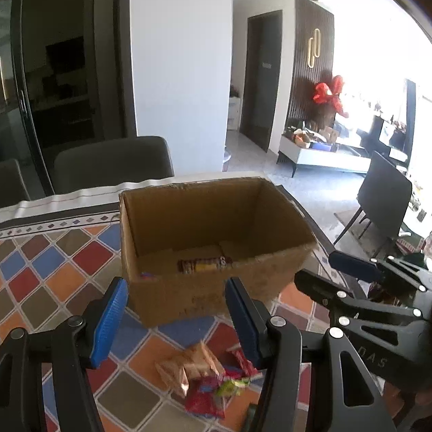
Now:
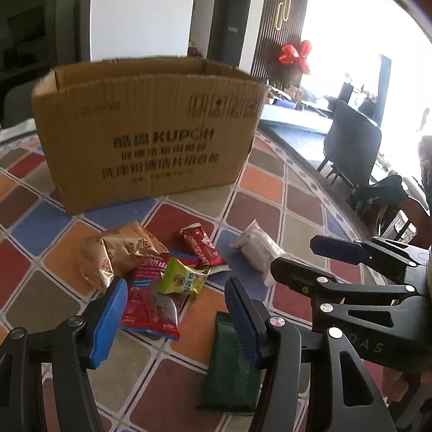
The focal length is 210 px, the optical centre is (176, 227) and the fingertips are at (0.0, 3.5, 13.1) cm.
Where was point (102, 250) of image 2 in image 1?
[182, 373]
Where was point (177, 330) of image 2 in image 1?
[224, 413]
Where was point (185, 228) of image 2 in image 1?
[236, 347]
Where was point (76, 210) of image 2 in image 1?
[151, 324]
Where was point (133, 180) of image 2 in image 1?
[197, 308]
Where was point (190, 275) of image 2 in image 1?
[237, 387]
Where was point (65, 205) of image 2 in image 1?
[140, 316]
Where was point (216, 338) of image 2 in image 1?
[247, 417]
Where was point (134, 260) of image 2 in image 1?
[202, 377]
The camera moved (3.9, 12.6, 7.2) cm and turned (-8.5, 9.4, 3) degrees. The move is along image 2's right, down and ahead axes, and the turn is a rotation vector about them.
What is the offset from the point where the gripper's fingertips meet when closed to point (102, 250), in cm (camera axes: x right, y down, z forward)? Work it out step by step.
In image 1: (182, 373)
Lens distortion: too large to triangulate
Estimated depth ≈ 16.1 cm
Right of the camera ≈ -5.9 cm
Down from the camera ≈ 1.9 cm
From the fingertips = (right, down, depth) - fingertips = (-5.9, 1.9, 16.1) - (0.0, 3.5, 13.1) = (-5.9, -1.6, 3.0) cm
Would closing now pinch that exact spot? no
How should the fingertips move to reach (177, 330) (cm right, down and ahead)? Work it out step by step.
In image 1: (224, 413)
Lens distortion: too large to triangulate
Estimated depth ≈ 15.5 cm
Right of the camera ≈ 0.1 cm
Down from the camera ≈ 8.2 cm
From the fingertips = (right, down, depth) - fingertips = (0.1, 8.2, 15.5) - (0.0, 3.5, 13.1) = (0.1, 4.7, 2.4) cm
Would closing now pinch that exact spot? no
